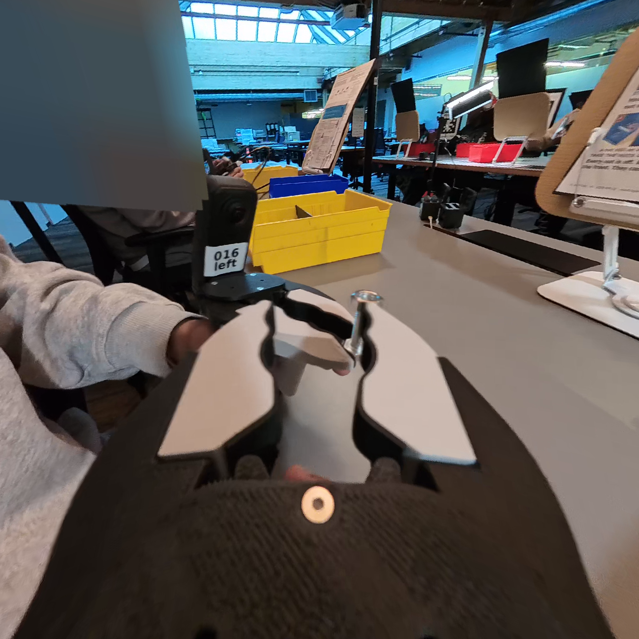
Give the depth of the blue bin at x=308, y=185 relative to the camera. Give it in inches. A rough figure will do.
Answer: 38 inches, roughly.
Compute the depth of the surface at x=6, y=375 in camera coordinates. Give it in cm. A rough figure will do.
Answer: Looks like 21 centimetres.
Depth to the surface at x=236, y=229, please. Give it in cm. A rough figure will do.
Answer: Roughly 22 centimetres.
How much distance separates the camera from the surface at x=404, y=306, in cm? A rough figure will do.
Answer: It's about 42 centimetres away.
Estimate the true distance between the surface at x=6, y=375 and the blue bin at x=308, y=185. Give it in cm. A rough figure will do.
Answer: 93 centimetres
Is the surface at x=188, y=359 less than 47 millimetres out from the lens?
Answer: no
